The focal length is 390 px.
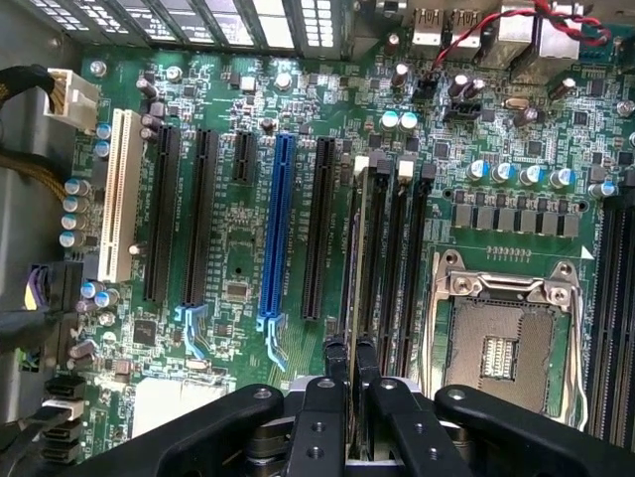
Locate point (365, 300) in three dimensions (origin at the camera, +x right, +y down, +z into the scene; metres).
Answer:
(0.025, 0.029, 0.196)

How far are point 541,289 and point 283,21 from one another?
176 mm

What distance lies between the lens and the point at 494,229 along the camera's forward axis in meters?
0.191

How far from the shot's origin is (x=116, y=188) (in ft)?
0.635

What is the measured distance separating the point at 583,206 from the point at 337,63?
143 mm

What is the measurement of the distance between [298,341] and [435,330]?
70mm

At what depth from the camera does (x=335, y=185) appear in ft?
0.657

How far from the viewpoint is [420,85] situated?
0.185 meters

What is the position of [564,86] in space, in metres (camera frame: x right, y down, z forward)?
(0.117, -0.074, 0.183)

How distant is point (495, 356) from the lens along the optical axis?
0.194 m

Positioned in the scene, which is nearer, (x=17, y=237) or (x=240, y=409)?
(x=240, y=409)

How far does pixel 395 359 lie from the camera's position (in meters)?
0.195

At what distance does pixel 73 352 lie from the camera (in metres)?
0.196

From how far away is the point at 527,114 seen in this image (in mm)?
185

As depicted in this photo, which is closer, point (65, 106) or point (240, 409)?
point (240, 409)

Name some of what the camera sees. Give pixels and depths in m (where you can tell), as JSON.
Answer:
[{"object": "ram", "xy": [357, 249]}, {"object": "empty processor socket", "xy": [506, 343], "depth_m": 0.193}, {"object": "motherboard", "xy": [233, 249], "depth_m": 0.204}]

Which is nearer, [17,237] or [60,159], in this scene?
[17,237]

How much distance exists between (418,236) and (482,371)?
2.95 inches
